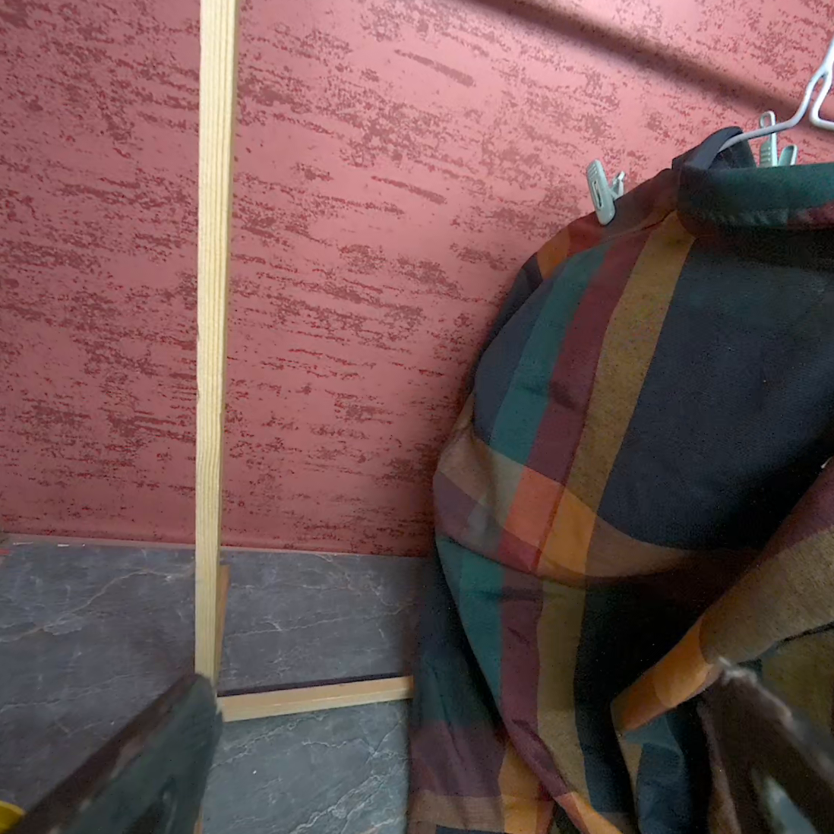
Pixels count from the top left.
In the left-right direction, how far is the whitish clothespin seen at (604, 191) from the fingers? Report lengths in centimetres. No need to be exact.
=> right by 10
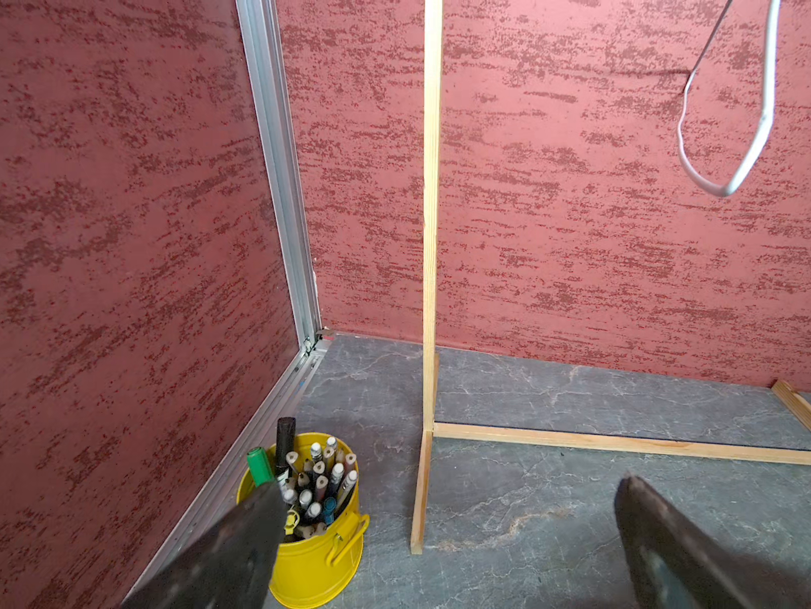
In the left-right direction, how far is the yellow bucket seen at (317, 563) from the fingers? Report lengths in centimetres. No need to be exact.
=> left by 11
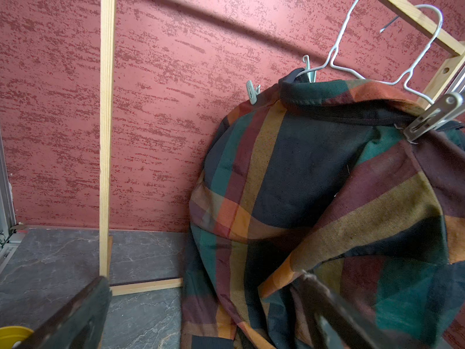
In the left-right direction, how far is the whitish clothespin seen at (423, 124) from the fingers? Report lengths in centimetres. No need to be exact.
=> right by 18
